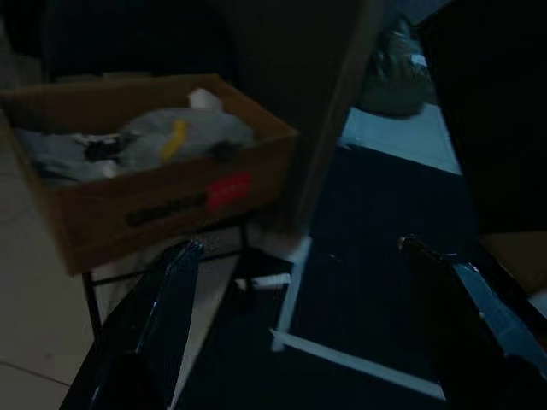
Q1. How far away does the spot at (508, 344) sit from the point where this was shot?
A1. 65 millimeters

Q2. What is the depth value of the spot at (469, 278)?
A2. 79 millimeters

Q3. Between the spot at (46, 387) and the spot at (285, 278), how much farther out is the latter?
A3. 348 millimeters

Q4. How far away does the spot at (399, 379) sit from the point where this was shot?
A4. 917 millimeters

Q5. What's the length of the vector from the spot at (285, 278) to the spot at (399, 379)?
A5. 426 millimeters

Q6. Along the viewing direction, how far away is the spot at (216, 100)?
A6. 843 millimeters

